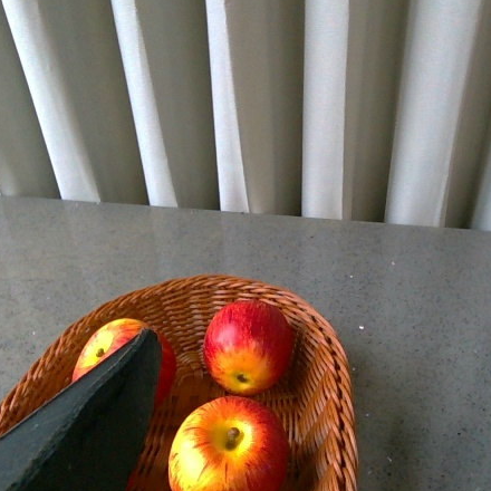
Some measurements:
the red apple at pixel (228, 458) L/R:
left
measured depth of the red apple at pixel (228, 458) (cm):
24.9
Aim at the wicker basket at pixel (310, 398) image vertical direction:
down
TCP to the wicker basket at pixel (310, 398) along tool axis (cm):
16.1
